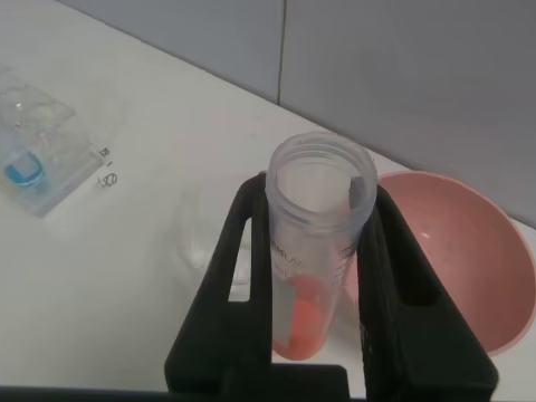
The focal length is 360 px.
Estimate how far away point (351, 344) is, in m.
0.295
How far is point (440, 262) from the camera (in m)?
0.323
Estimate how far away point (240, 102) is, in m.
0.442
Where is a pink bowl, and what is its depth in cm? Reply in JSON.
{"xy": [470, 240], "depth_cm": 31.0}
